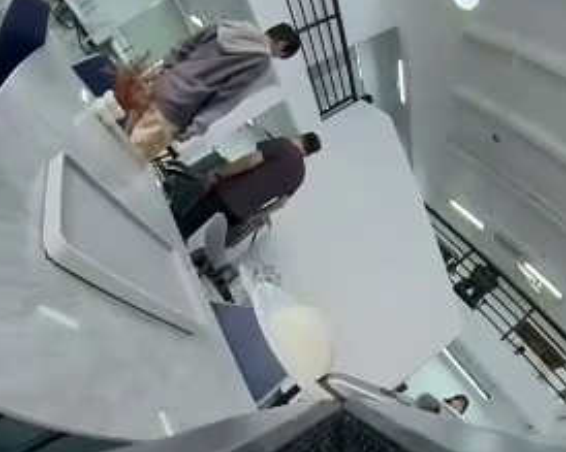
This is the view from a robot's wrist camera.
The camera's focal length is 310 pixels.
distance from camera to the point at <250, 108> - 4.36 m
depth of the point at <250, 335> - 0.97 m
the point at <379, 176> camera range - 3.89 m
the point at <459, 281> farther than the point at <75, 298> by - 3.96 m
farther target (the point at <525, 67>, the point at <379, 329>) - the point at <525, 67>
